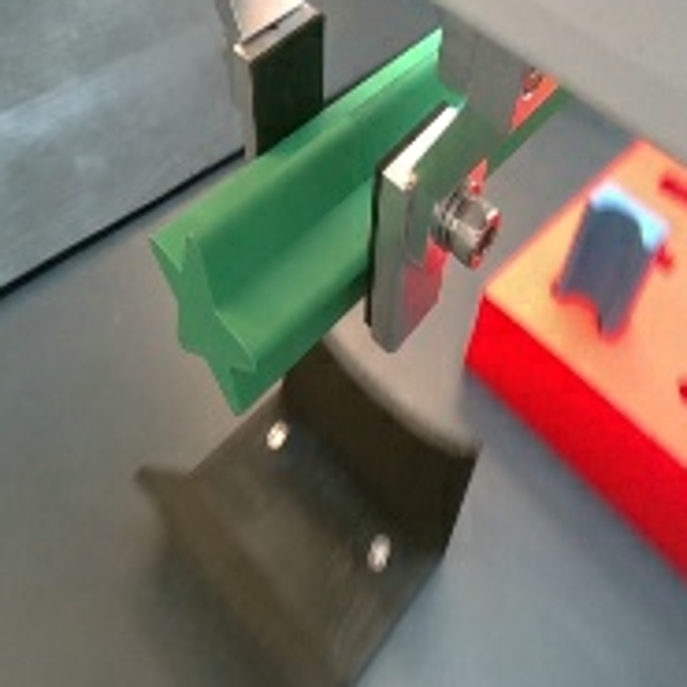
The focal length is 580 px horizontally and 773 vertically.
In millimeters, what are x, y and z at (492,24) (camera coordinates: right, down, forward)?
(18, -29, 73)

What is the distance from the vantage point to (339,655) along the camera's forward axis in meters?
0.267

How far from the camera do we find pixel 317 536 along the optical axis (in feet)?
0.978

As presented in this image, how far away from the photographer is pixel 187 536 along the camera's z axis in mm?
258

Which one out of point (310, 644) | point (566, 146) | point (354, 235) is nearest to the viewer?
point (354, 235)

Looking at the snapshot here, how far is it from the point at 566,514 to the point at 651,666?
6.9cm

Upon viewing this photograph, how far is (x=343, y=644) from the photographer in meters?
0.270

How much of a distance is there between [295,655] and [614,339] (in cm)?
22.1

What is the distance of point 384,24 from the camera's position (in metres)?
0.588

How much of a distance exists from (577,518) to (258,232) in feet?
0.876

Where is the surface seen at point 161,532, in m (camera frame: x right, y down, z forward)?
(-0.096, 0.075, 0.298)

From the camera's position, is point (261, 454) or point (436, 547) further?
point (261, 454)

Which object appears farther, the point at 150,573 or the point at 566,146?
the point at 566,146

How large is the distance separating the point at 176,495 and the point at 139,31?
0.294 meters

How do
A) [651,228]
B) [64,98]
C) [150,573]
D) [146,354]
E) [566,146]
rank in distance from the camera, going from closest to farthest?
[150,573] < [651,228] < [146,354] < [64,98] < [566,146]

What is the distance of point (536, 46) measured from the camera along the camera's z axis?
0.070 metres

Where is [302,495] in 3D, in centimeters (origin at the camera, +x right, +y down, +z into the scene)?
(-2.2, 6.2, 31.0)

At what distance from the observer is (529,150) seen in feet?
1.745

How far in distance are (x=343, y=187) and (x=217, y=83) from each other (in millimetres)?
370

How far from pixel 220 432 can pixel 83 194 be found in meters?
0.177

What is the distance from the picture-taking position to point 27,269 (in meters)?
0.378

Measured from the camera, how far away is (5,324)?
14.22 inches
